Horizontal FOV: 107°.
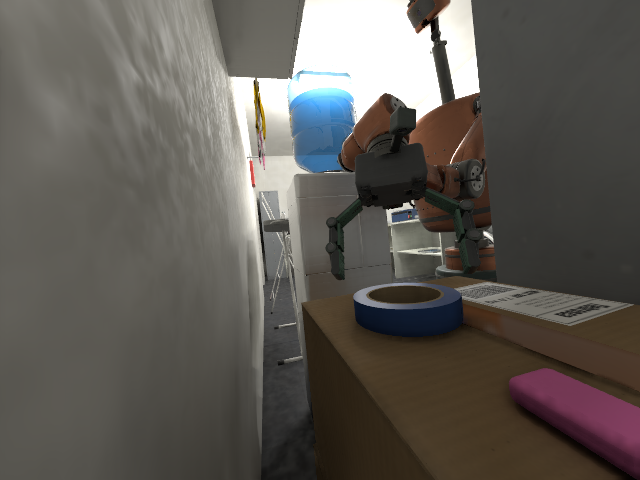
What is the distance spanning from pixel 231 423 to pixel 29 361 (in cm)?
43.7

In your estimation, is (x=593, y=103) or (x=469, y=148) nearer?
(x=593, y=103)

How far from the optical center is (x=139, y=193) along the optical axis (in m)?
0.184

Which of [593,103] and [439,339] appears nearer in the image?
[439,339]

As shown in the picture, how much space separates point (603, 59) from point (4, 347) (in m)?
0.548

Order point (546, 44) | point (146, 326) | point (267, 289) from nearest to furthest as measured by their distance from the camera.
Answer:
point (146, 326) → point (546, 44) → point (267, 289)

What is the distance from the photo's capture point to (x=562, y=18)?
0.315 metres

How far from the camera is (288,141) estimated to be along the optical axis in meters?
4.716

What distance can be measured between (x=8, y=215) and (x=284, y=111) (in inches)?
158.92

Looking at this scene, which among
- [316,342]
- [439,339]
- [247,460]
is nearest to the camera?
[439,339]

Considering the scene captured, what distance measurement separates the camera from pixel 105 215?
0.142 metres

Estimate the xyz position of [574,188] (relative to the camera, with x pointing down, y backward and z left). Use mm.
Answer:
(-69, -321, -342)

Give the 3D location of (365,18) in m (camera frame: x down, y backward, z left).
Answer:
(-2.020, -2.179, -0.415)

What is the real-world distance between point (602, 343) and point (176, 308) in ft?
1.150

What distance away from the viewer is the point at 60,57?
4.72 inches

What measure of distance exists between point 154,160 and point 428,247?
13.368ft

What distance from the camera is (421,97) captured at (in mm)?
3605

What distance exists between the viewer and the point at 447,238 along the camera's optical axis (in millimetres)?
2701

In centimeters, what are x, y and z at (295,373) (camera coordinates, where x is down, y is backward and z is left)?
(76.0, -136.0, 13.9)

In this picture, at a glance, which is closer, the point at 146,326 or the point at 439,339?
the point at 146,326

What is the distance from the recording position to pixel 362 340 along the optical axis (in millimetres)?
219

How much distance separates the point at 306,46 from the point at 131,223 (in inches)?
117.65

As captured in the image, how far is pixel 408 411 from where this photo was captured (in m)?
0.129
